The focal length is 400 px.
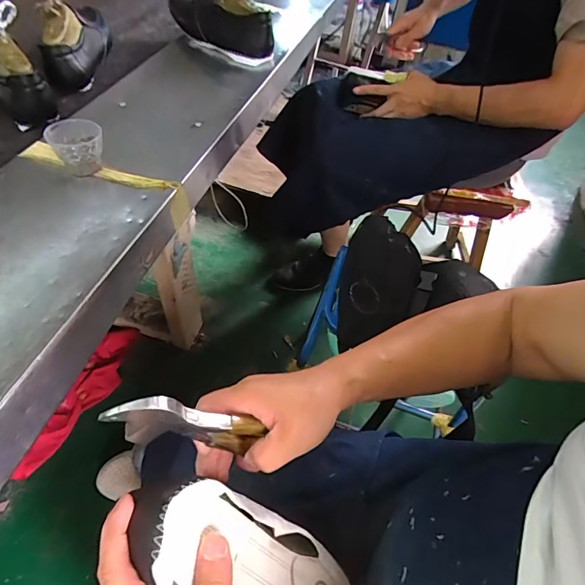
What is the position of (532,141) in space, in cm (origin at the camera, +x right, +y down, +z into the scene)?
(52.8, -33.2, 88.0)

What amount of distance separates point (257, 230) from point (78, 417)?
0.781m

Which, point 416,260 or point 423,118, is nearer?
point 416,260

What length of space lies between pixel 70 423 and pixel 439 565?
3.197 feet

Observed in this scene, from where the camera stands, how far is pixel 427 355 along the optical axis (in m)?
0.374

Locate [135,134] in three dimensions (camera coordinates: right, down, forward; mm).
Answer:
(-263, -266, 671)

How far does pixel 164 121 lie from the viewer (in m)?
0.668

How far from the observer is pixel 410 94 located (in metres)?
0.891

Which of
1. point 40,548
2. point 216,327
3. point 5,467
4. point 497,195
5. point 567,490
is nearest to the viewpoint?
point 567,490

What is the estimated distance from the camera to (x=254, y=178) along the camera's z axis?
1.493 metres

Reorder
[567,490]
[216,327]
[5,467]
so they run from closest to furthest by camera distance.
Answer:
[567,490] < [5,467] < [216,327]

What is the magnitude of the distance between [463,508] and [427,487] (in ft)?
0.232

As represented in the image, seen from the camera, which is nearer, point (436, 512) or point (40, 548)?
point (436, 512)

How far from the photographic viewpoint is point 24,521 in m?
0.878

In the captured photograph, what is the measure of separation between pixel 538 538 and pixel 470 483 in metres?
0.089

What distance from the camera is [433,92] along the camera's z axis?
86.1cm

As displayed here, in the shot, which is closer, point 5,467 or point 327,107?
point 5,467

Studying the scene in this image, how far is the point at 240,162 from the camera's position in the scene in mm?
1564

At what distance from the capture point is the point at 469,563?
27.7cm

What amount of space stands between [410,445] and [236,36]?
77.5 centimetres

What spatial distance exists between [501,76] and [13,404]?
54.22 inches

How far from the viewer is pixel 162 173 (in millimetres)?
701

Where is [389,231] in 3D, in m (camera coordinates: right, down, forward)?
(0.180, -0.113, 0.744)
